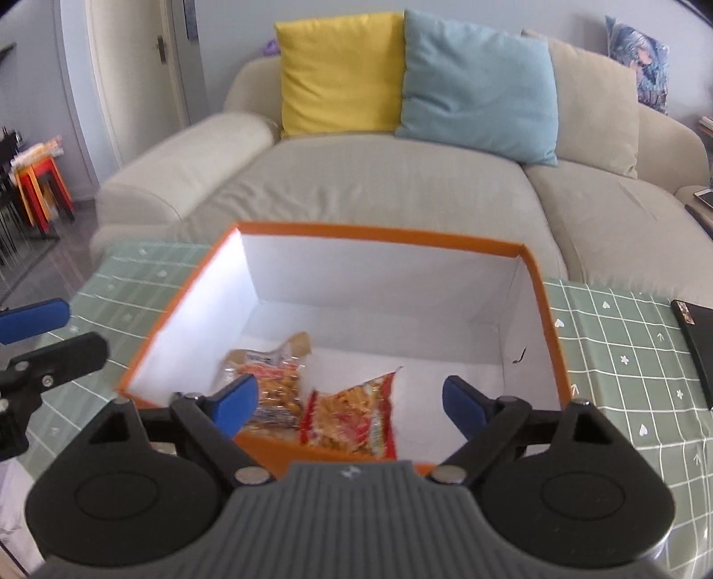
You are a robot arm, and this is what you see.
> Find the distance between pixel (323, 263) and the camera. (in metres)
Close to 0.344 metres.
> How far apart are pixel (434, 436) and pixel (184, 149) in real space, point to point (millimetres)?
About 851 millimetres, straight-line.
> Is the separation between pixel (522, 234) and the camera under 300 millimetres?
no
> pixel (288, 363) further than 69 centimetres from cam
no
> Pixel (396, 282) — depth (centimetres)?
Somewhere near 34.3 centimetres.
